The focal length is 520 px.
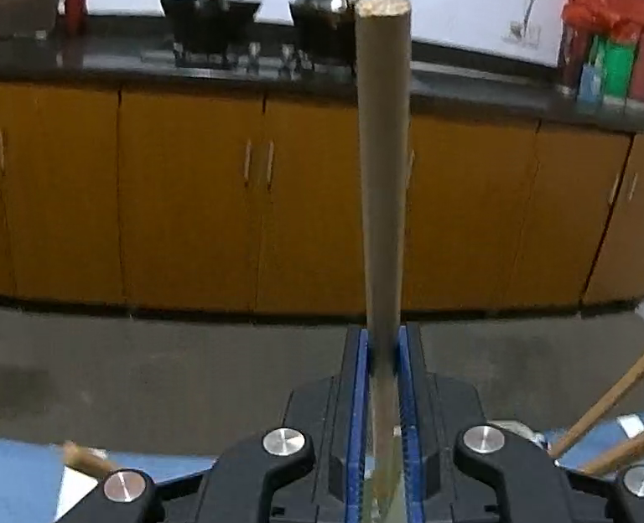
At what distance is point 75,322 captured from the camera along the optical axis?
4.794 ft

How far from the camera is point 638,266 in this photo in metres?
1.707

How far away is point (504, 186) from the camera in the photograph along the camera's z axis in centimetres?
145.6

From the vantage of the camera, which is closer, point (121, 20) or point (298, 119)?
point (298, 119)

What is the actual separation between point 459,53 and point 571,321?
3.598ft

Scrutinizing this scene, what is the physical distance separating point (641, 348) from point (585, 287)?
12.95 inches

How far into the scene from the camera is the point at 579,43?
1.679 meters

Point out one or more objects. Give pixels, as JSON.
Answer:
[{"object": "thick wooden utensil handle", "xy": [383, 169]}]

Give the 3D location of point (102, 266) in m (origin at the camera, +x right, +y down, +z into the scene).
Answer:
(-0.635, 0.024, 1.406)

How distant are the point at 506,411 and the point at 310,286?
670mm

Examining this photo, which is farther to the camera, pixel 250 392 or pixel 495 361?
pixel 495 361

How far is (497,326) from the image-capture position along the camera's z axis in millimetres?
1709

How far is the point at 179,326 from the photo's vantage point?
5.018 ft

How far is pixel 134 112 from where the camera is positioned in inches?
47.54

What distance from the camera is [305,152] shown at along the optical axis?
132.6 centimetres

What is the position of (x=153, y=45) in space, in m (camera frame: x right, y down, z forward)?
(-0.528, -0.638, 1.422)

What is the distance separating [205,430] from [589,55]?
185.3 centimetres

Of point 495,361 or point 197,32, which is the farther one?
point 495,361
